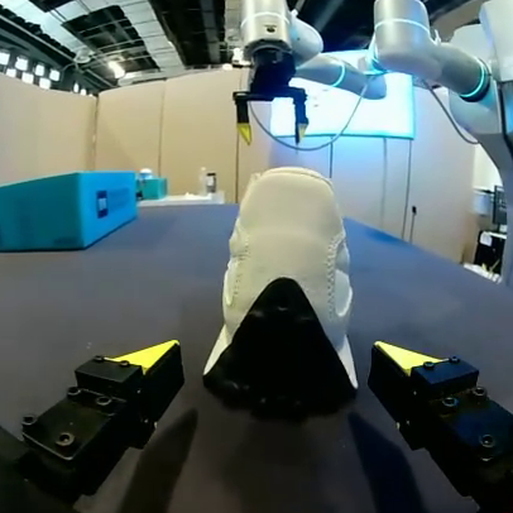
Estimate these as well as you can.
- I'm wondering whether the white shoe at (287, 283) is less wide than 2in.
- Nope.
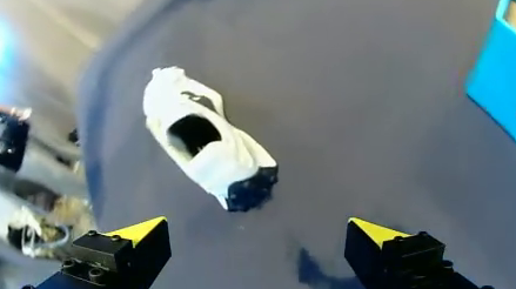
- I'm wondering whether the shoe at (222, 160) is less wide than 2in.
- Nope.
